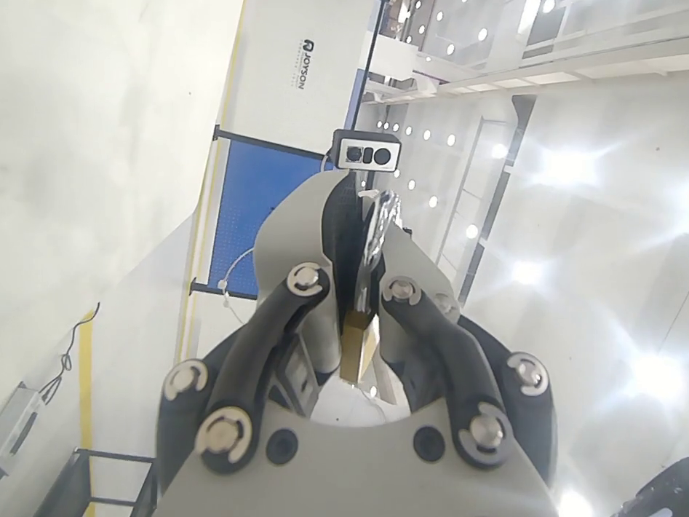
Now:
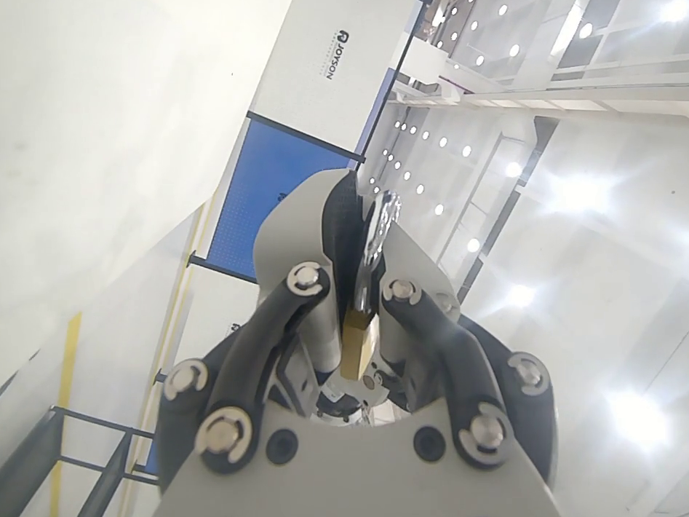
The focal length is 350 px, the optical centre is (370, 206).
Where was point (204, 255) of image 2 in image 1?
[204, 280]
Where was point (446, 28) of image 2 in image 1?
[413, 23]
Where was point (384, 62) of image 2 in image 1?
[352, 65]
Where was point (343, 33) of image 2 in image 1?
[308, 42]
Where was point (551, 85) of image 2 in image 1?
[523, 63]
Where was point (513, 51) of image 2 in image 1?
[481, 35]
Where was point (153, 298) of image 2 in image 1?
[162, 328]
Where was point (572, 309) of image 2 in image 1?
[577, 279]
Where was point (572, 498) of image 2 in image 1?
[605, 464]
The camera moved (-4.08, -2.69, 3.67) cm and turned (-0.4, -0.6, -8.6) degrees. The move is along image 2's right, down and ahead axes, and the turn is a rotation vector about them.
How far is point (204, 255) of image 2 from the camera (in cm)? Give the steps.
In image 1: (204, 280)
Lens distortion: small
Without the rotation = (204, 280) rotated by (0.4, 0.6, 8.6) degrees = (200, 252)
Parallax in x = 200 − 204 = -4 px, too small to triangulate
Depth ≈ 325.9 cm
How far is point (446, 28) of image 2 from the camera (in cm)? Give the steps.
In image 1: (413, 23)
Lens distortion: small
Without the rotation = (413, 23) rotated by (0.4, 0.6, 8.6) degrees = (444, 28)
Parallax in x = 444 − 446 = -2 px, too small to triangulate
Depth ≈ 720.0 cm
